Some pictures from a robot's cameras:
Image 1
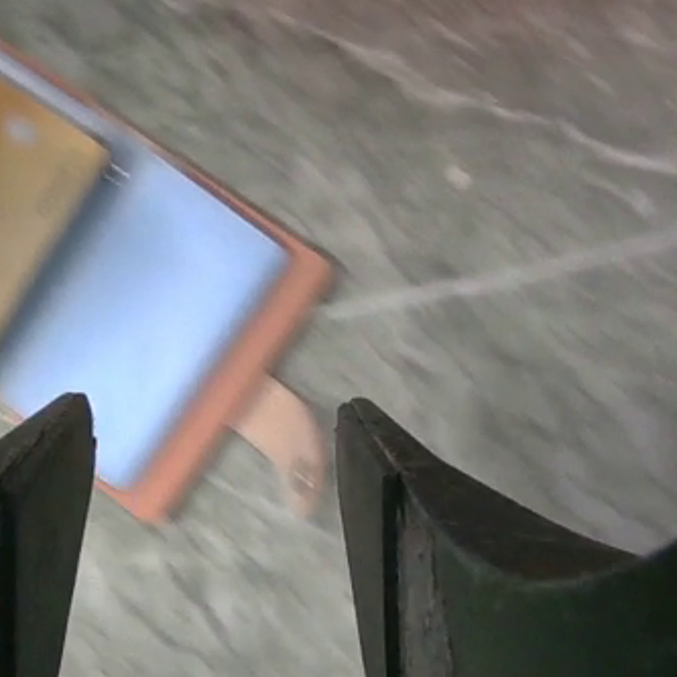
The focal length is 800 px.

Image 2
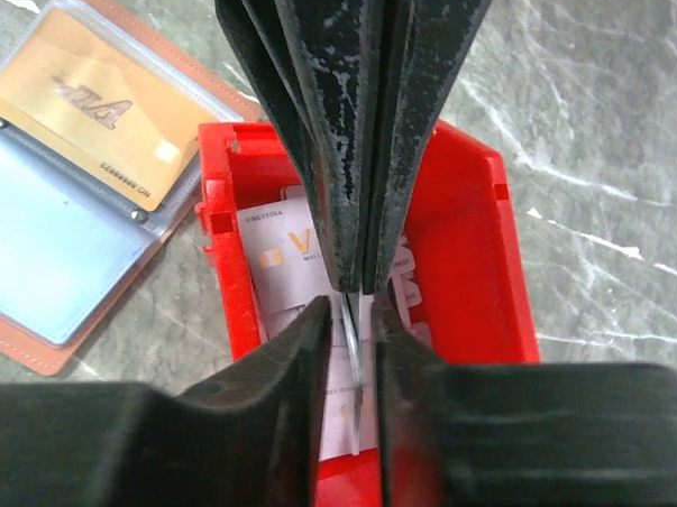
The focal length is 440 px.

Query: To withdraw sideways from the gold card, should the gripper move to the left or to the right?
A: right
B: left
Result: A
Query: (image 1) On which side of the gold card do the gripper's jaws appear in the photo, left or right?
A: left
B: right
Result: B
